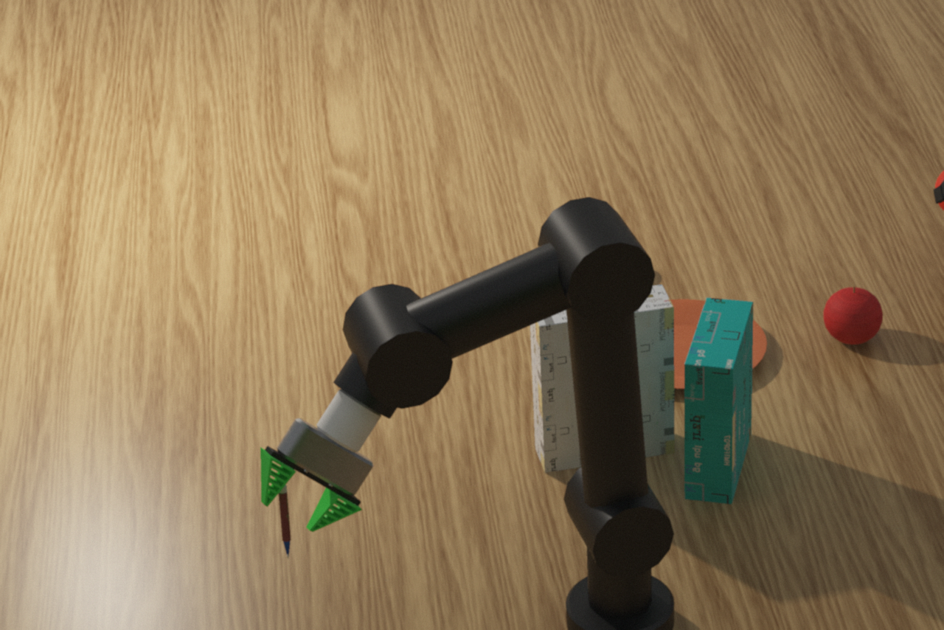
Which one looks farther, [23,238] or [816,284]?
[23,238]

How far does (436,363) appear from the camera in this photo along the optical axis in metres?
2.552

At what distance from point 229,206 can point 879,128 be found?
1.031m

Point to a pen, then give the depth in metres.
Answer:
(285, 518), 2.585 metres

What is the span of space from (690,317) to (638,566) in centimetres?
71.7

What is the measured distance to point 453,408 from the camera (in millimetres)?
3199

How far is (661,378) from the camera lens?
3023mm

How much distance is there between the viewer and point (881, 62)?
4.017 meters

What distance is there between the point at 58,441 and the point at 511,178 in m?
0.906

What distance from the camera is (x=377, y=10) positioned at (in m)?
4.290

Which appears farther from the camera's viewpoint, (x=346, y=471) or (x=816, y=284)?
(x=816, y=284)

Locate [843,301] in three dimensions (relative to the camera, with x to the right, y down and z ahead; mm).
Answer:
(500, -18, 3250)

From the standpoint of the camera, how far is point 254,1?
4.351 m

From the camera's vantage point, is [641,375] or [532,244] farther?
[532,244]

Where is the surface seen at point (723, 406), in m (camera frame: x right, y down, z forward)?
(0.303, 0.110, 2.913)

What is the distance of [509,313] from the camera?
2528 millimetres

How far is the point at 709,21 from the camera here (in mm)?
4187

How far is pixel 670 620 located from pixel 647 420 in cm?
36.0
